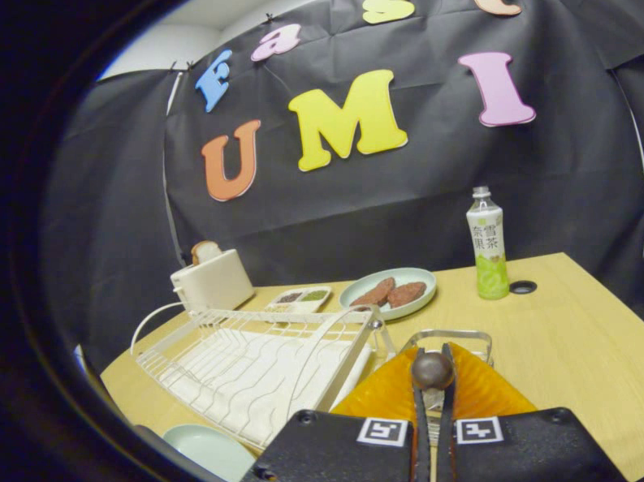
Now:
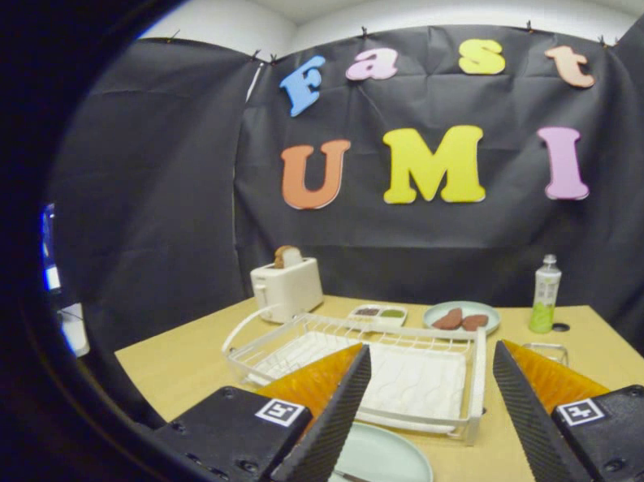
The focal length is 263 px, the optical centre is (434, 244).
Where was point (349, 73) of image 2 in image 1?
[254, 56]
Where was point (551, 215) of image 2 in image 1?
[493, 147]
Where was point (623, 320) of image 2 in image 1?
[616, 264]
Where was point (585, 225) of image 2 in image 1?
[541, 155]
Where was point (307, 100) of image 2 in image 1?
[218, 93]
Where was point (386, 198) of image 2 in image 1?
[302, 166]
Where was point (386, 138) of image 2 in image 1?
[292, 105]
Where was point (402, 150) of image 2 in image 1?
[309, 112]
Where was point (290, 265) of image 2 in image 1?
[204, 261]
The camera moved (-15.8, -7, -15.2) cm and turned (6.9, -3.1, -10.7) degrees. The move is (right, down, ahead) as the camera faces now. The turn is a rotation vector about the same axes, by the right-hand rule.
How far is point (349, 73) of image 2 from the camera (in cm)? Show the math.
In image 1: (254, 56)
Lens distortion: too large to triangulate
Depth ≈ 86.6 cm
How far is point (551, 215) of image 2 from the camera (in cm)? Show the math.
In image 1: (493, 147)
Lens distortion: too large to triangulate
Depth ≈ 83.4 cm
